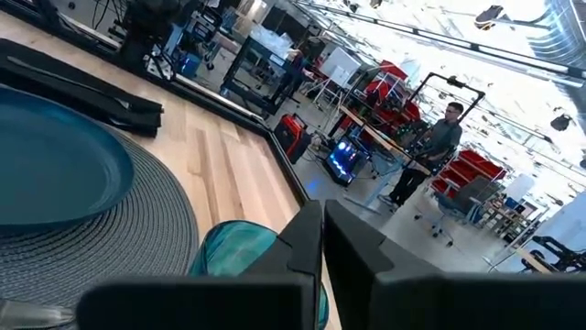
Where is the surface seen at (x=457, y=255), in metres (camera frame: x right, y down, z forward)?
(2.252, 1.188, 3.971)

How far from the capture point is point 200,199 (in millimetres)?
406

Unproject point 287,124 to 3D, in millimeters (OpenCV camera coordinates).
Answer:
(-24, -458, 3247)

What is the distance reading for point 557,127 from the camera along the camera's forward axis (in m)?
4.042

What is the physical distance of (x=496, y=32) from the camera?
3854 mm

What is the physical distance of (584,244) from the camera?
11.121 feet

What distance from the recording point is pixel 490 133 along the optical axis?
14.203 ft

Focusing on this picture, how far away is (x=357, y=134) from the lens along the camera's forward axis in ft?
12.163

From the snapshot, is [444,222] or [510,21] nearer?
[510,21]

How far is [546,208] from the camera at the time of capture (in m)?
4.058

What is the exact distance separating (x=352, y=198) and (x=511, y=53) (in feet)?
9.372

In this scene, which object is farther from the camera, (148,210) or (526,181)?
(526,181)

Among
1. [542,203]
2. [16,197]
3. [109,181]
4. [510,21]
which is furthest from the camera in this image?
[542,203]

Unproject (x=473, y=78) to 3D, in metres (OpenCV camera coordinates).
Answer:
(2.712, -1.293, 4.350)

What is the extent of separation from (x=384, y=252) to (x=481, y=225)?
16.831 feet

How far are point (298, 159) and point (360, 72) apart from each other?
1629 millimetres

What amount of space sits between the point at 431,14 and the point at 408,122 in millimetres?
1986

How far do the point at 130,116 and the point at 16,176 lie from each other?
20.5 centimetres

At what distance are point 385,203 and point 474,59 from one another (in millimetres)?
2489

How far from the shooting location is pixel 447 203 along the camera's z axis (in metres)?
4.364

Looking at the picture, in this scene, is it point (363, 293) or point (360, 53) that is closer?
point (363, 293)

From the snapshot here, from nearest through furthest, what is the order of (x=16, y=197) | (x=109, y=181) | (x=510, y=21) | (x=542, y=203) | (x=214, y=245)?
(x=214, y=245)
(x=16, y=197)
(x=109, y=181)
(x=510, y=21)
(x=542, y=203)

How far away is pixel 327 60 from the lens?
4069 mm
